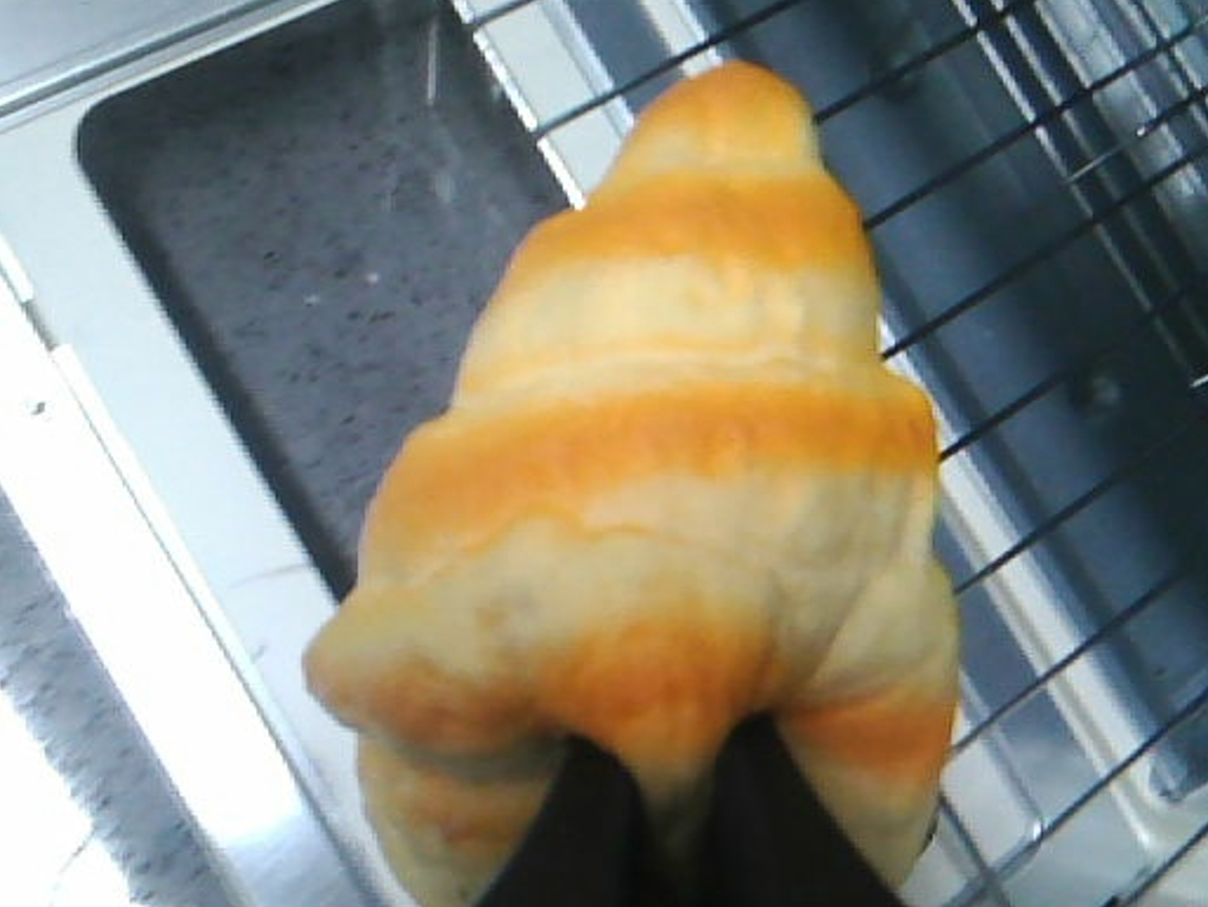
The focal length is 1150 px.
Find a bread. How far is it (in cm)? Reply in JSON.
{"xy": [655, 535], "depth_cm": 10.2}
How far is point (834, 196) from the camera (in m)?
0.126
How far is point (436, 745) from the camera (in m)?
0.104
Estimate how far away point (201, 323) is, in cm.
25.9
